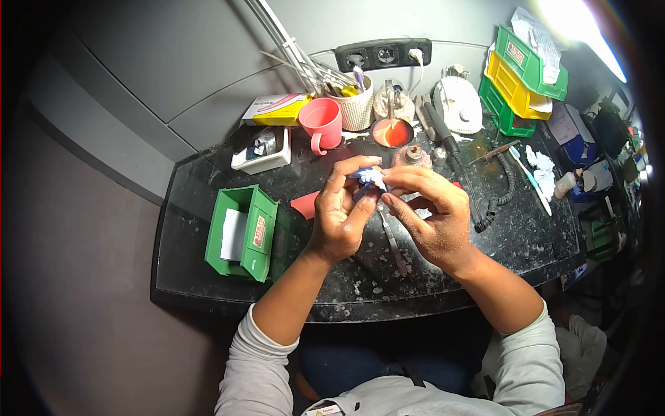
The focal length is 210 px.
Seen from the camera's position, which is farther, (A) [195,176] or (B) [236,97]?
(A) [195,176]

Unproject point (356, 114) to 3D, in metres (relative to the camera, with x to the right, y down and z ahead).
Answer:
(0.056, -0.217, 0.401)

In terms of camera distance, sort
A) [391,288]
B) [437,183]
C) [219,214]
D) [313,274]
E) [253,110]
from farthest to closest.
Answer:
[253,110]
[219,214]
[391,288]
[313,274]
[437,183]

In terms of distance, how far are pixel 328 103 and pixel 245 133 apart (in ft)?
0.664

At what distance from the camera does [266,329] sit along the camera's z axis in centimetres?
29.4

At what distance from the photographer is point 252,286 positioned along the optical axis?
393 millimetres

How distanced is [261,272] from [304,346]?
12.62 inches

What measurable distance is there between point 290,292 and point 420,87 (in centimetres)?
55.4

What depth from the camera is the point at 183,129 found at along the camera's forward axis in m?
0.508

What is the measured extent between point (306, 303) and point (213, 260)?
0.655 ft

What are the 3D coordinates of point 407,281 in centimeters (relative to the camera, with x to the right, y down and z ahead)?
(13.4, 10.6, 33.4)

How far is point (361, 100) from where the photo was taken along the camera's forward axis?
1.203 feet

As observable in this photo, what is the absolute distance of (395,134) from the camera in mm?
320

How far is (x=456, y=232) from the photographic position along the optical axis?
19.6cm

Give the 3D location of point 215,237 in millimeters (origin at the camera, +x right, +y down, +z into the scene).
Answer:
(-219, 34, 371)

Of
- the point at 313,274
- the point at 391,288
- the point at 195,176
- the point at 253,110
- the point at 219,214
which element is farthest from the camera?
the point at 195,176

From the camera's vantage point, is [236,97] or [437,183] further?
[236,97]

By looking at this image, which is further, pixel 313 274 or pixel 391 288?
pixel 391 288

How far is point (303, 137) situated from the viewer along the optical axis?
49.5cm

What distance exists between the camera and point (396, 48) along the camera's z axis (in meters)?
0.334

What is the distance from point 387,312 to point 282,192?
12.53 inches

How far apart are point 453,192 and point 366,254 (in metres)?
0.204

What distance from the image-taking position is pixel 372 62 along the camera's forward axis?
375 millimetres
